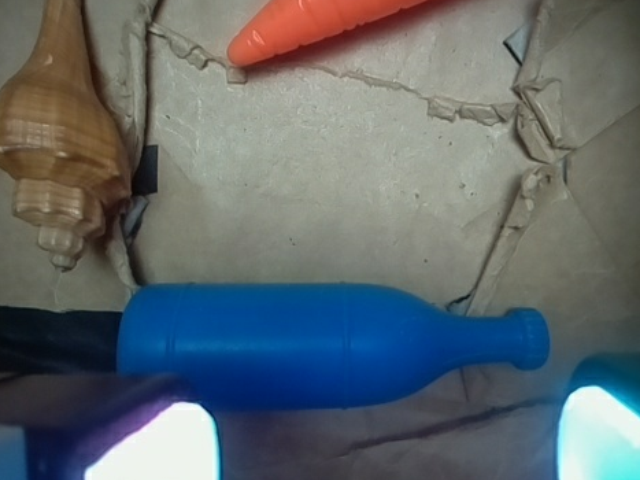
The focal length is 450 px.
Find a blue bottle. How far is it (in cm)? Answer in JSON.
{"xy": [255, 347], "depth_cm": 10.5}
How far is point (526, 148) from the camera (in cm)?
13.0
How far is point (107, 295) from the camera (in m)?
0.126
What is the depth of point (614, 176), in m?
0.132
